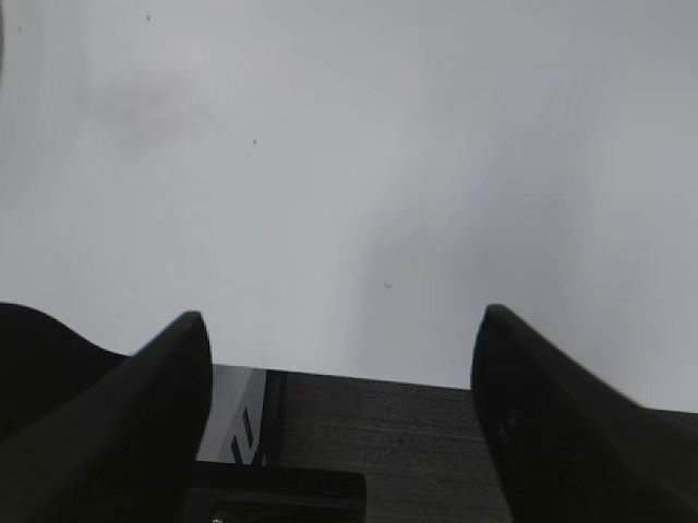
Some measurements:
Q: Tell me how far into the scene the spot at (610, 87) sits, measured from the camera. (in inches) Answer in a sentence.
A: The spot at (610, 87) sits 10.6 inches from the camera.
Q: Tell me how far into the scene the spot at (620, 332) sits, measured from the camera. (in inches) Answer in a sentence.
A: The spot at (620, 332) sits 12.0 inches from the camera.
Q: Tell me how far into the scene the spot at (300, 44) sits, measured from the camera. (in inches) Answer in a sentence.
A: The spot at (300, 44) sits 10.3 inches from the camera.
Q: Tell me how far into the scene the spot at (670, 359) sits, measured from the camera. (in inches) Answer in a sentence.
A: The spot at (670, 359) sits 12.2 inches from the camera.
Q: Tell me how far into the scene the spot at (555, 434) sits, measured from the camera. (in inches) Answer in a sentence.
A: The spot at (555, 434) sits 3.2 inches from the camera.
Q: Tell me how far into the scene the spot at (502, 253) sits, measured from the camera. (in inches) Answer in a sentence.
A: The spot at (502, 253) sits 11.5 inches from the camera.
